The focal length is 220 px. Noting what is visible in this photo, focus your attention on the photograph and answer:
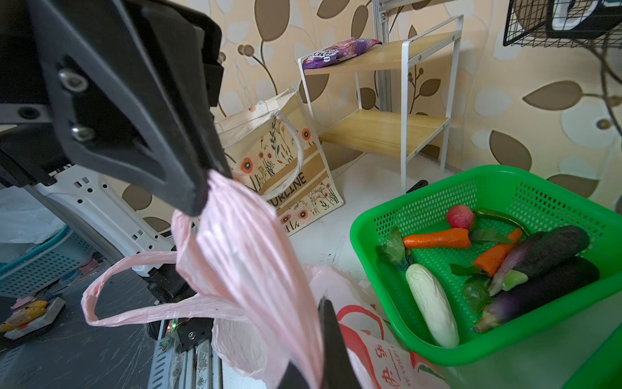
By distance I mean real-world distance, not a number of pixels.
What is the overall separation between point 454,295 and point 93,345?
75.6cm

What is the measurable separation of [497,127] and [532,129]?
69 millimetres

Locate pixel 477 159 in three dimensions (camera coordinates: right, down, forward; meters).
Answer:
(0.431, -0.075, 0.595)

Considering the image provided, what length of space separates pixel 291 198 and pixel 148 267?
30.5 centimetres

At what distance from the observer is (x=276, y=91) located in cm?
67.4

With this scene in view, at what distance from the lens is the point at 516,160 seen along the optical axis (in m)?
0.508

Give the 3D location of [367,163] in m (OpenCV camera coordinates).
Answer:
(0.172, -0.085, 0.775)

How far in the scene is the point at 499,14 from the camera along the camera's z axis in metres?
0.431

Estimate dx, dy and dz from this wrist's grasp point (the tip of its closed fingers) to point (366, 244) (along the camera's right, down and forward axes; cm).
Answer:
(9.8, 5.6, 34.9)

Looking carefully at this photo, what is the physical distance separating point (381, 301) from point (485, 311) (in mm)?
169

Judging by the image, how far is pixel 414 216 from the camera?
47.0 centimetres

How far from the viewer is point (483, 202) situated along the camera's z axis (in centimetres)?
48.6

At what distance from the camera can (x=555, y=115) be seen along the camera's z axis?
1.361 ft

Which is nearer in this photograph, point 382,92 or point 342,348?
point 342,348

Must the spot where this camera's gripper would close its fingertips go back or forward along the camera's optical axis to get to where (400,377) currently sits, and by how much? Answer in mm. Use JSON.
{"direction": "forward", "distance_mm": 114}

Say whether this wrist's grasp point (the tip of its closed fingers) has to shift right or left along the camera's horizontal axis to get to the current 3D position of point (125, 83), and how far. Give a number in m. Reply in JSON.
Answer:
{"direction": "left", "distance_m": 0.061}

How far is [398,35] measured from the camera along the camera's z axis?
67.3 centimetres

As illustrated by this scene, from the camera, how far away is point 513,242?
1.271 feet

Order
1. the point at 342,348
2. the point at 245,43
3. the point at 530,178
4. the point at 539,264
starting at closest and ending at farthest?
the point at 342,348 → the point at 539,264 → the point at 530,178 → the point at 245,43

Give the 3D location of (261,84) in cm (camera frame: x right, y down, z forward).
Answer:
(-17.1, -29.2, 65.0)

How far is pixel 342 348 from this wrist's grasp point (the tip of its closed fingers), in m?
0.029

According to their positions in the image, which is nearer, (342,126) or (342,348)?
(342,348)

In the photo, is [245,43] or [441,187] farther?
[245,43]

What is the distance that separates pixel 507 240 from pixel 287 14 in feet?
2.360

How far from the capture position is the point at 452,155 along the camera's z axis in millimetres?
659

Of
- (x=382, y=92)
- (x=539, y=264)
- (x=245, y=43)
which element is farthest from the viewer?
(x=382, y=92)

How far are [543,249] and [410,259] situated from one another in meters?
0.193
